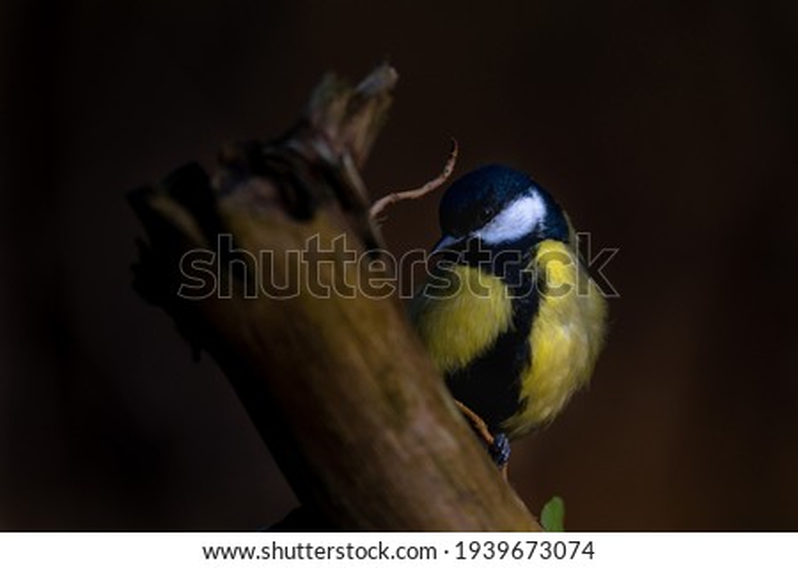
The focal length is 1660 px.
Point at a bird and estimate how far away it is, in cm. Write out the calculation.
Pixel: (509, 302)
Edge pixels: (492, 164), (506, 458)
Size in pixels = sqrt((506 - 492)^2 + (458 - 164)^2) = 294 px
Real size ≈ 9.2 cm
Depth = focal length * real size / size in pixels = 1660 * 9.2 / 294 = 51.9 cm
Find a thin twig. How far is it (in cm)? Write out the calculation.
Pixel: (417, 190)
Edge pixels: (371, 217), (456, 160)
Size in pixels = sqrt((456 - 371)^2 + (217 - 160)^2) = 102 px
Real size ≈ 2.7 cm
Depth = focal length * real size / size in pixels = 1660 * 2.7 / 102 = 43.9 cm
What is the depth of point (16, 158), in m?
0.56
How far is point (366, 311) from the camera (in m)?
0.41
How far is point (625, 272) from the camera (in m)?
0.55
